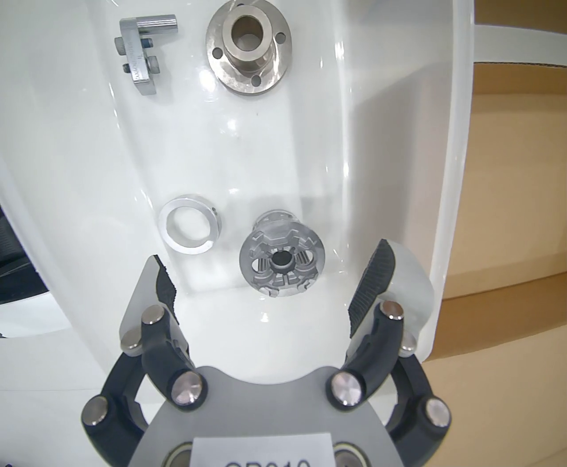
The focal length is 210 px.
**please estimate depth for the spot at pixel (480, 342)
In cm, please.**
18.2 centimeters

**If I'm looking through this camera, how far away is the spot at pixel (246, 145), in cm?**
16.8 centimeters

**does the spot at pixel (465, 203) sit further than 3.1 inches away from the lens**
yep

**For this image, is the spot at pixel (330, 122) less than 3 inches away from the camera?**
nope

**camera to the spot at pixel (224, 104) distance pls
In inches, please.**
6.2 inches

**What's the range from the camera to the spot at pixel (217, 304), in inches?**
8.7 inches

